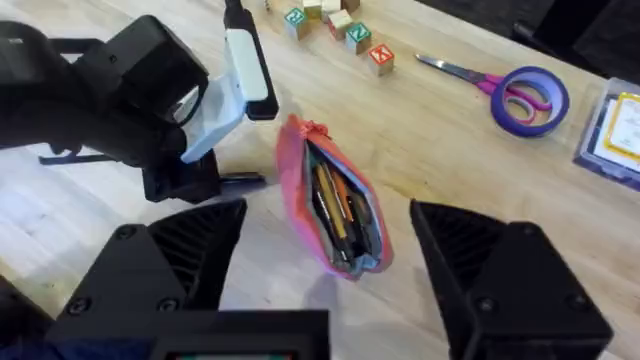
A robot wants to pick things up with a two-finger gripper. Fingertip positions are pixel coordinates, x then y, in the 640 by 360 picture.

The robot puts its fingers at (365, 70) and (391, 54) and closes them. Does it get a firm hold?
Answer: Yes

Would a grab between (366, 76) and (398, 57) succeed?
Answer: Yes

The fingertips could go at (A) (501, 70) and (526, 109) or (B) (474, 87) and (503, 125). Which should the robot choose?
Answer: A

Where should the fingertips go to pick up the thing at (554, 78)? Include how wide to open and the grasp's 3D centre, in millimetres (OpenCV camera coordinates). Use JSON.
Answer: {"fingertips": [[505, 137], [513, 110]], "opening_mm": 47, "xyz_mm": [266, -74, 524]}

